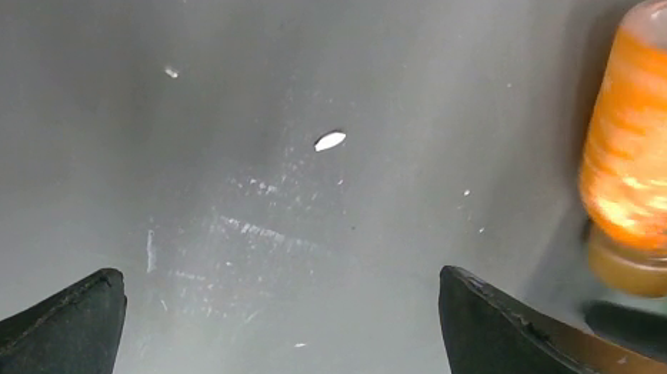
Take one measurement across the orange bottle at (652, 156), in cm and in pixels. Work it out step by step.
Actual size ~ 12.3 cm
Opposite edges: (652, 0), (652, 296)
Size in pixels = 296 - 0 = 296 px
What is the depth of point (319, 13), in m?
0.182
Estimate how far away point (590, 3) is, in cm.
21.8
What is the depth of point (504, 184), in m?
0.236
